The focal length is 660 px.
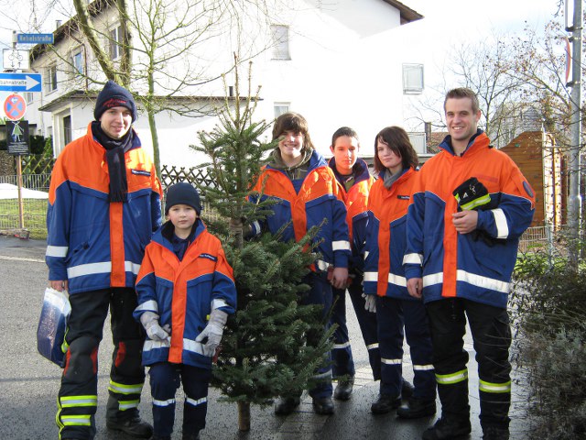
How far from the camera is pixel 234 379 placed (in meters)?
4.31

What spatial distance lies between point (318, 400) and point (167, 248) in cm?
174

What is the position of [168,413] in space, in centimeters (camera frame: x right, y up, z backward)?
(-81, -126, -432)

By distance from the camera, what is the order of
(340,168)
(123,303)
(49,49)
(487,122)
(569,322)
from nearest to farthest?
(569,322) → (123,303) → (340,168) → (49,49) → (487,122)

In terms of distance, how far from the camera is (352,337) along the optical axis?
8172 millimetres

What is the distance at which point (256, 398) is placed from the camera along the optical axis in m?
4.33

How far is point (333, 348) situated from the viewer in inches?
209

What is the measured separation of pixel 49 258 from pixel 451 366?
9.25 ft

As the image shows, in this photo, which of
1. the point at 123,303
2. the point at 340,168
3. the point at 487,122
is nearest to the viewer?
the point at 123,303

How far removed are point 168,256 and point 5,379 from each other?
2.76 meters

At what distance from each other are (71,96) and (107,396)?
20379 millimetres

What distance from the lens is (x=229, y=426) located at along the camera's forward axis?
4945 mm

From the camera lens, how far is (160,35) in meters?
14.8

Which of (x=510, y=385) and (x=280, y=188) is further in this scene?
(x=280, y=188)

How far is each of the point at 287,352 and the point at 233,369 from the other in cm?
42

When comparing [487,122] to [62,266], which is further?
[487,122]

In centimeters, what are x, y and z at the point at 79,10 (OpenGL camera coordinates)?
(-449, 439, -1387)

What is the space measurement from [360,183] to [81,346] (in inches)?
104

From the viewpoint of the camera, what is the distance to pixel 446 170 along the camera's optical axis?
14.8 feet

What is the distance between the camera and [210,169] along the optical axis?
484cm

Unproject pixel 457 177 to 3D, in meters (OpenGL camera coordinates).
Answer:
(1.10, 0.28, -4.42)

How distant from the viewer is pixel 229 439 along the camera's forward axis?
4.67 m

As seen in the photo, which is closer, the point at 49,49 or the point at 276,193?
the point at 276,193
